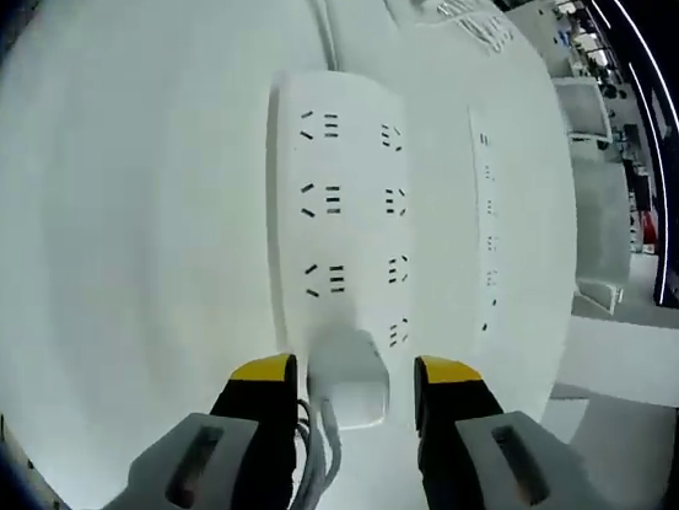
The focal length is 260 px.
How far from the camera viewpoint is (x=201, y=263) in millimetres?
139

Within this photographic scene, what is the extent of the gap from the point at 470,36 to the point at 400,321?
41.5 cm

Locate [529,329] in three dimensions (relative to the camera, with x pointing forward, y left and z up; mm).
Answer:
(363, -340, -140)

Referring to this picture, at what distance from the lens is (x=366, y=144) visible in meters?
0.148

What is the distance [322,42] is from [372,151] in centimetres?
11.2

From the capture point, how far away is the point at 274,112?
14.9 centimetres

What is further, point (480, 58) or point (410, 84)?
point (480, 58)

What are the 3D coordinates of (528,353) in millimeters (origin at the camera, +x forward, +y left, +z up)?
(378, -360, -196)

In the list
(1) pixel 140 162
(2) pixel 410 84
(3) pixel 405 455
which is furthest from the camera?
(3) pixel 405 455

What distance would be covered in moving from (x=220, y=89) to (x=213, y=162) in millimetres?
52

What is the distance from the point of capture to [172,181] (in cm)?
12.6

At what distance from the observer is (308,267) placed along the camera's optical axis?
0.143 meters

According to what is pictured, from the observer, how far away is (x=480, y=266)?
10.24 inches

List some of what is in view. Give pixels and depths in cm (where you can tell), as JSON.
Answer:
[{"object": "power strip", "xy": [338, 229], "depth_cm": 14.6}, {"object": "charger", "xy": [350, 376]}]

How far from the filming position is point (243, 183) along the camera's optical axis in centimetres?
14.6

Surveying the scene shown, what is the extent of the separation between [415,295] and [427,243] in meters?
0.046

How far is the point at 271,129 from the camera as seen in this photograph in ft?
0.491

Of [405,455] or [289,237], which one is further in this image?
[405,455]
